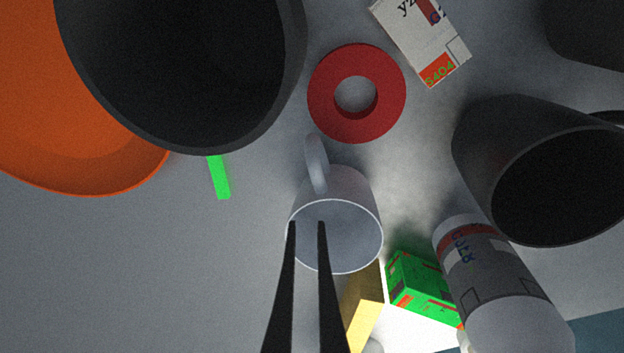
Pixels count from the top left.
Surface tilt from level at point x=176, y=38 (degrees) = 82
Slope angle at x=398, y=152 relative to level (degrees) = 0
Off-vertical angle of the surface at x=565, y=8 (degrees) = 1
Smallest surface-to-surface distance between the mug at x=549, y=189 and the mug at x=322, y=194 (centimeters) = 7
